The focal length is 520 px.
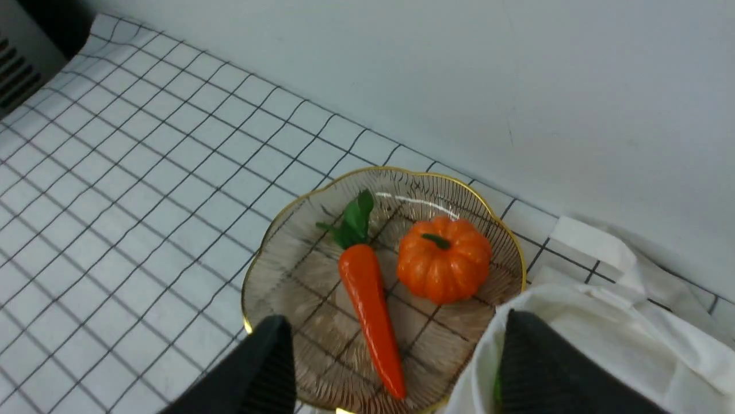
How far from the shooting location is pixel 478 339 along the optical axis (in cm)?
45.3

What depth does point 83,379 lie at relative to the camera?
0.501 meters

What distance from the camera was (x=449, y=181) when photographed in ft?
1.645

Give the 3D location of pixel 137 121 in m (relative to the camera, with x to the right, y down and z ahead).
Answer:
(-0.298, -0.111, 0.688)

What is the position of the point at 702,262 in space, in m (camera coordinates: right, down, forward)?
(0.279, 0.046, 0.429)

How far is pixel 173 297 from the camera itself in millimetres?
533

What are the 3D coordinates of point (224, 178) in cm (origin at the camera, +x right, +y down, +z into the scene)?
(-16.5, -3.3, 61.0)

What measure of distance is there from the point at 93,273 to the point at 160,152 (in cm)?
16.7

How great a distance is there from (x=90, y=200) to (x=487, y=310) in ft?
1.556

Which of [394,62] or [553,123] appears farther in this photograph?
[394,62]

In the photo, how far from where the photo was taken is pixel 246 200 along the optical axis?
1.926ft

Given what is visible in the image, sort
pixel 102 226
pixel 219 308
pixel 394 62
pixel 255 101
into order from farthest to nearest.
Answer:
pixel 255 101, pixel 102 226, pixel 219 308, pixel 394 62

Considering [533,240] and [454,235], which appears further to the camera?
[533,240]

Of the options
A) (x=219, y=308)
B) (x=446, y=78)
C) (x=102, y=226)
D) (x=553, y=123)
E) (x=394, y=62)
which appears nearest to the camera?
(x=553, y=123)

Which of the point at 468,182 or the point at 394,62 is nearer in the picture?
the point at 394,62

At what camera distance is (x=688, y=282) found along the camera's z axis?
1.502 feet

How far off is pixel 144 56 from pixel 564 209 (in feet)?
2.014

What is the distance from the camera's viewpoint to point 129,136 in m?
0.675

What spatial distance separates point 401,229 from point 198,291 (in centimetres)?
21.6

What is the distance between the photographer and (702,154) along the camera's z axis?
1.131ft

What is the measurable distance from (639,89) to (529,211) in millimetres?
199

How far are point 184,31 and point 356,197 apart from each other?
0.399 m

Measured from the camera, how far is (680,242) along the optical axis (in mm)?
428
